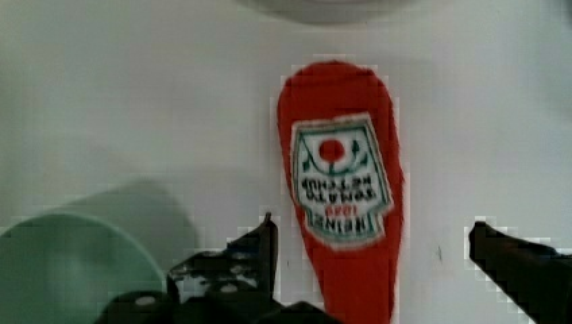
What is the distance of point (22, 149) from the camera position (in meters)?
0.243

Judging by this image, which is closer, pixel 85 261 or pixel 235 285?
pixel 235 285

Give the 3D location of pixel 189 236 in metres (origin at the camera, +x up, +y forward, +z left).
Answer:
(-0.046, 0.242, 0.059)

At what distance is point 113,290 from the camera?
0.246m

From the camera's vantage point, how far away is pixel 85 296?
0.803 ft

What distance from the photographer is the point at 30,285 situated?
9.04 inches

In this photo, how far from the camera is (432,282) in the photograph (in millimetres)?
237

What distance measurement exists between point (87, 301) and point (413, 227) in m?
0.196

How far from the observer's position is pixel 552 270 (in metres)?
0.120

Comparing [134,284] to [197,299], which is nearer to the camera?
[197,299]

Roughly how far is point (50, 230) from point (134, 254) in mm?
47

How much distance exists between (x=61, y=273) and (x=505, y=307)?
256 millimetres

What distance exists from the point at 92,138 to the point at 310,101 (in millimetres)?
130

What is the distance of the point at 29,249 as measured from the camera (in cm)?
22.8

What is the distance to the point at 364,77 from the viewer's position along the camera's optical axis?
224 millimetres

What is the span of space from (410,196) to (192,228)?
0.128 metres

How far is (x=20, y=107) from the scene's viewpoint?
0.810 ft

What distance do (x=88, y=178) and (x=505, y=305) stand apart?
0.251 m

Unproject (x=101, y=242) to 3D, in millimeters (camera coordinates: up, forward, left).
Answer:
(-49, 243, 110)

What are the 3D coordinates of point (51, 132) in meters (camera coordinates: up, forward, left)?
(0.014, 0.245, 0.140)

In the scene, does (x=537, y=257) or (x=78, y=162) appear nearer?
(x=537, y=257)
